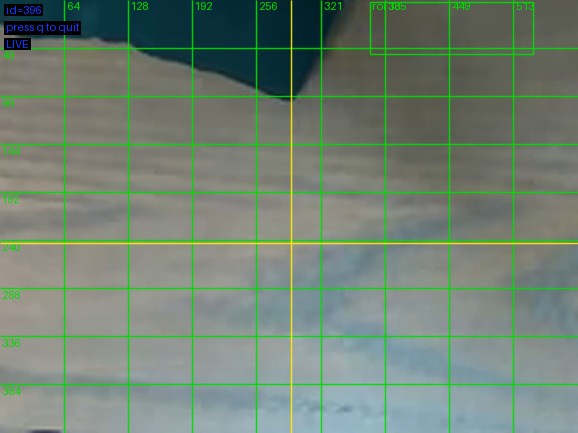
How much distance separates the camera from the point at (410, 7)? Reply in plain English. 15.4 inches from the camera.
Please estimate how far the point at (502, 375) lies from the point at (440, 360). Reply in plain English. Best guess: 1.0 inches.
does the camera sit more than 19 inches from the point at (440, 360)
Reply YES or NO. NO
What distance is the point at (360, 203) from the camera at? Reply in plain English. Roughly 15.2 inches.
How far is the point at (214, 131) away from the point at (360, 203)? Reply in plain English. My estimate is 2.5 inches.
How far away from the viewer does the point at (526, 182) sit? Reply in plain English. The camera is 14.8 inches from the point at (526, 182).
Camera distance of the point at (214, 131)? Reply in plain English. The point at (214, 131) sits about 15.7 inches away.
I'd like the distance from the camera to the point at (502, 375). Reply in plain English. I'd say 14.6 inches.
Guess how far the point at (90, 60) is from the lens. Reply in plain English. It's 16.1 inches away.
